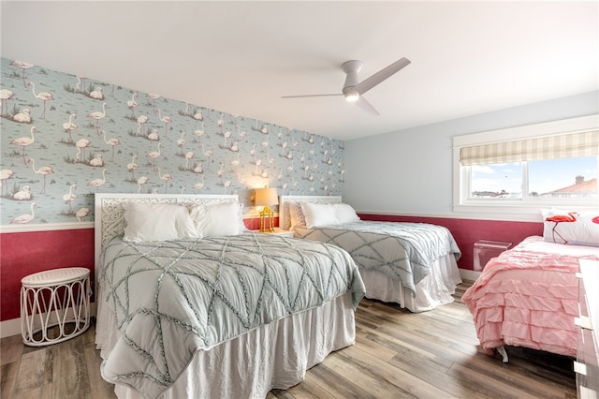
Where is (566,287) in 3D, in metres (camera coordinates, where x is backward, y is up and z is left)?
(-1.64, -0.55, -1.67)

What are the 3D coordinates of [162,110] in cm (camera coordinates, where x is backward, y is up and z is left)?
(-301, 102, 156)

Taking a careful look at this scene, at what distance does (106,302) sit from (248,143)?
2.52 metres

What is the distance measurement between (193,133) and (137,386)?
2.74 meters

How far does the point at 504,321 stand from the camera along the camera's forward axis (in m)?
1.83

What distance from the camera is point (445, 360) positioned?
6.16 ft

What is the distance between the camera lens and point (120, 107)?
2.73 metres

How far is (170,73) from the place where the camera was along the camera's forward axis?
2.44 m

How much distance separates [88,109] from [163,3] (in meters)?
1.60

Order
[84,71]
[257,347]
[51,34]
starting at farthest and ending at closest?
[84,71] > [51,34] > [257,347]

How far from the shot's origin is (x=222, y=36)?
1.89m

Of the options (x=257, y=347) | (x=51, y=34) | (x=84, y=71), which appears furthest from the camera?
(x=84, y=71)

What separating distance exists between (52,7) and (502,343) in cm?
368

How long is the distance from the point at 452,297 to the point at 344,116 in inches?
104

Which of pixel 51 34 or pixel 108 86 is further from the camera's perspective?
pixel 108 86

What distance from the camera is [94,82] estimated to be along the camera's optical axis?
2.59 metres

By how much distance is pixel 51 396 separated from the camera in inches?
60.1

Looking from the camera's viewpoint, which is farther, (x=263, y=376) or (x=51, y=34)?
(x=51, y=34)

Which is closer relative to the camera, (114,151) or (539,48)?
(539,48)

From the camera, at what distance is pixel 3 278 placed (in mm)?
2176

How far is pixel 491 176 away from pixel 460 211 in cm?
63

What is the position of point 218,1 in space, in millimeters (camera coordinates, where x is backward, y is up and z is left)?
(-1557, 1168, 478)

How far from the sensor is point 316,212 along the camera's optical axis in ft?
12.6
